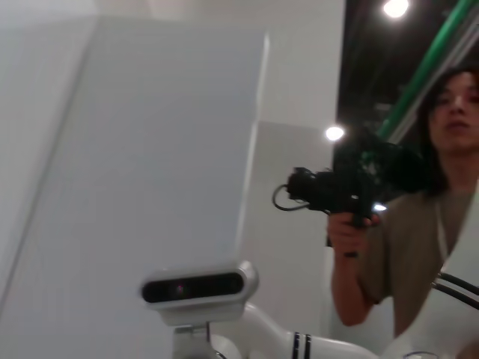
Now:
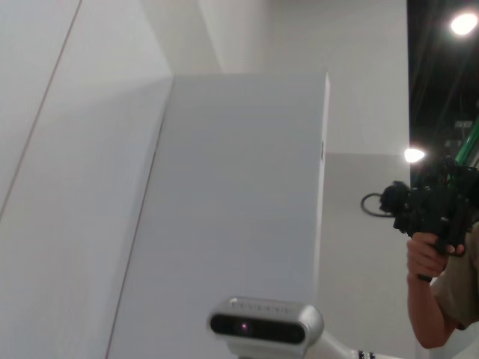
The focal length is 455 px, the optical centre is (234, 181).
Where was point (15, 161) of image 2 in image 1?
out of view
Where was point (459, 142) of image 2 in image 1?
[376, 123]
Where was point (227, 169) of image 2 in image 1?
[152, 125]
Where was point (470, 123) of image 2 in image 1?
[389, 106]
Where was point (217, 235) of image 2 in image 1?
[136, 195]
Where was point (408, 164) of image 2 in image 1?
[330, 141]
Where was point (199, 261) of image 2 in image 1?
[113, 222]
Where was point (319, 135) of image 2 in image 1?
[253, 99]
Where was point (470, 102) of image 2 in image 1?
[391, 87]
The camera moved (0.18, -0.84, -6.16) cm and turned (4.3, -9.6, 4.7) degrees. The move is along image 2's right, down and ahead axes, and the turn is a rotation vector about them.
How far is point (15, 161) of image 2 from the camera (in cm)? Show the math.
In image 1: out of view, so can't triangulate
Depth by eye ≈ 62.4 cm
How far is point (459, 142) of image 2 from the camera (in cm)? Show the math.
In image 1: (376, 123)
Lens distortion: small
With the camera's turn undone = (376, 123) rotated by (-4.3, 9.6, -4.7) degrees = (459, 139)
Parallax in y = 139 - 142 = -3 px, too small to triangulate
Depth by eye ≈ 496.8 cm
